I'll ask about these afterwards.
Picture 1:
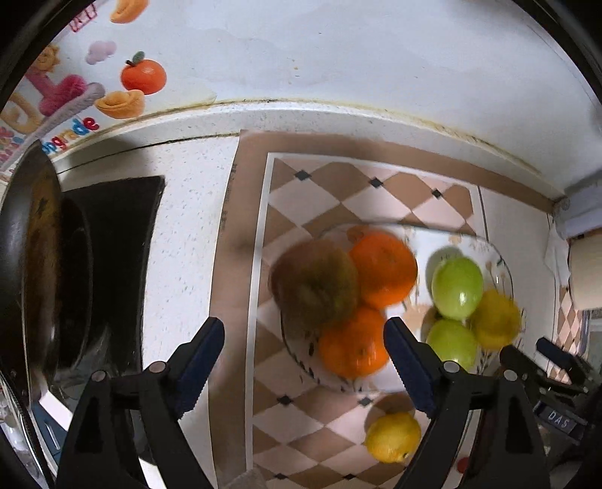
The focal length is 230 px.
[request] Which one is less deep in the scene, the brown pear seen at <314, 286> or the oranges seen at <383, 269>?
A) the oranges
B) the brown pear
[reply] B) the brown pear
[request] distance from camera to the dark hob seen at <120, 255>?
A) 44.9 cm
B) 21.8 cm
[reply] B) 21.8 cm
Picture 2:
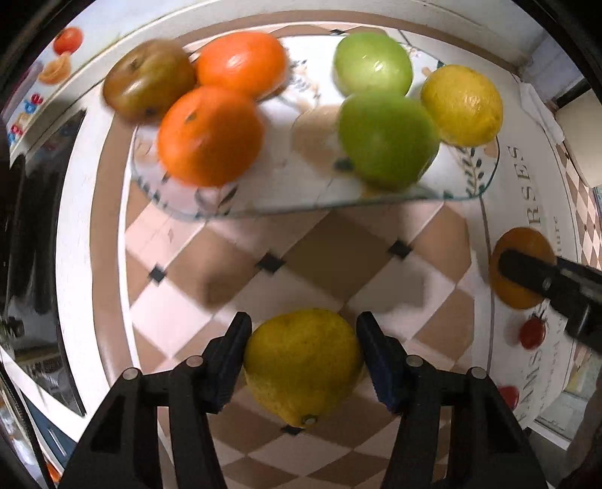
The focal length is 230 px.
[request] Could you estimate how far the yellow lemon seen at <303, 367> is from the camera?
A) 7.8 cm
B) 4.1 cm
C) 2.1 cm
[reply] A) 7.8 cm
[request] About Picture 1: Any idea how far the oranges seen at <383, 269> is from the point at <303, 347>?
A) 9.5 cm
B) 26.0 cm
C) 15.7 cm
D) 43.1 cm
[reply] A) 9.5 cm
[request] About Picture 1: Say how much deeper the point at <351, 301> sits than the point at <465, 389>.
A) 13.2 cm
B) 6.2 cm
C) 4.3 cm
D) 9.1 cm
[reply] D) 9.1 cm
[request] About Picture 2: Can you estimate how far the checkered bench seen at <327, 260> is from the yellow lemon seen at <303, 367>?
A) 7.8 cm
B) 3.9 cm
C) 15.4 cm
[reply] A) 7.8 cm
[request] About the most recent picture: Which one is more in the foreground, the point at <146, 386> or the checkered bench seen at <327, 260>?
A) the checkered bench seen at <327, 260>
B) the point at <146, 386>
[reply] B) the point at <146, 386>
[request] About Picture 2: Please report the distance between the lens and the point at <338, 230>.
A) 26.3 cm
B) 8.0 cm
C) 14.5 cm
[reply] C) 14.5 cm
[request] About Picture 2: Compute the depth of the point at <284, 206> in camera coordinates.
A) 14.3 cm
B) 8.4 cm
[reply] A) 14.3 cm
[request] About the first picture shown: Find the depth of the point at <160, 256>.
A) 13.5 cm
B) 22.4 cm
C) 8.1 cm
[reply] B) 22.4 cm
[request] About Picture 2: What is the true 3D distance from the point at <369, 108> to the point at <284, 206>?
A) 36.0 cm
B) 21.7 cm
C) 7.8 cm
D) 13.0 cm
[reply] C) 7.8 cm
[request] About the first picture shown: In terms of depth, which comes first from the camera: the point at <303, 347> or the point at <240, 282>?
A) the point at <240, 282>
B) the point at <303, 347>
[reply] B) the point at <303, 347>
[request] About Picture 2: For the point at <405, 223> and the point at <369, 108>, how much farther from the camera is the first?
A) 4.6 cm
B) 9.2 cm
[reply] A) 4.6 cm
